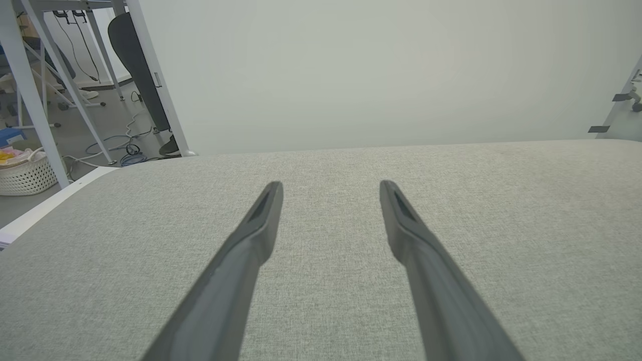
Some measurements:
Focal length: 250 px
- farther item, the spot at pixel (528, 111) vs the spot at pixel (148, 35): the spot at pixel (528, 111)
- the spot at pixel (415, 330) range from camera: 17 cm
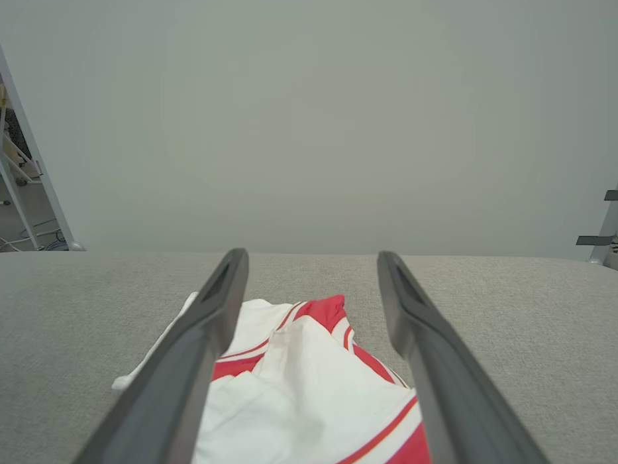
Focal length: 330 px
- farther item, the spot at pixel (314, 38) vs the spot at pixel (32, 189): the spot at pixel (32, 189)
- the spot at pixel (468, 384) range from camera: 6 cm
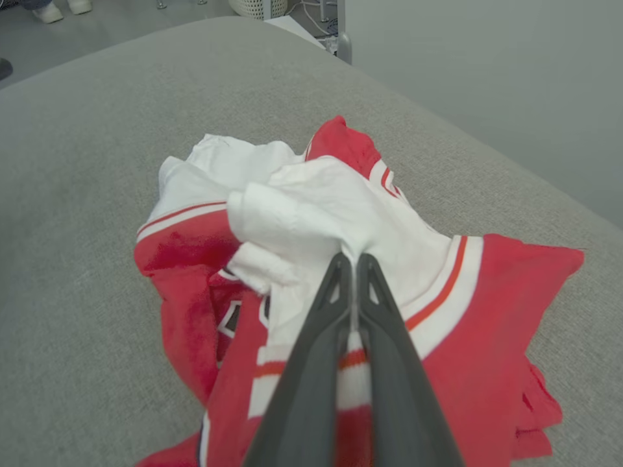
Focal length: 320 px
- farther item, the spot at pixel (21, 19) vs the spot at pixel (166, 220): the spot at pixel (21, 19)
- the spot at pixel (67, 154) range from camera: 31 cm
